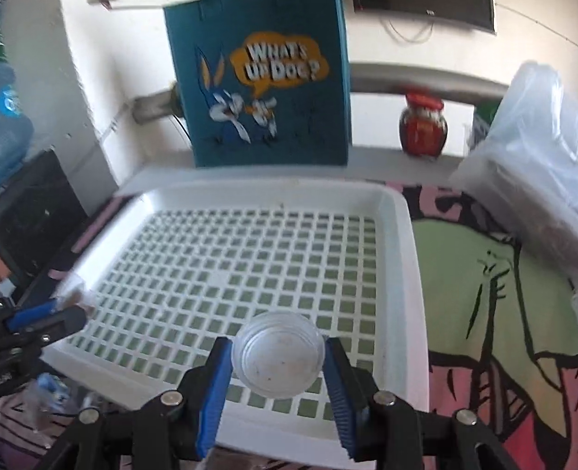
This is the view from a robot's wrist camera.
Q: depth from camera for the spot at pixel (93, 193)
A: About 479 mm
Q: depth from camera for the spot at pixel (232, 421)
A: About 118 mm
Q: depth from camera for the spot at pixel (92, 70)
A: About 358 mm
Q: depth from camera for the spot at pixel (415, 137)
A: About 401 mm
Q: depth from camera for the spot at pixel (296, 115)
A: About 392 mm
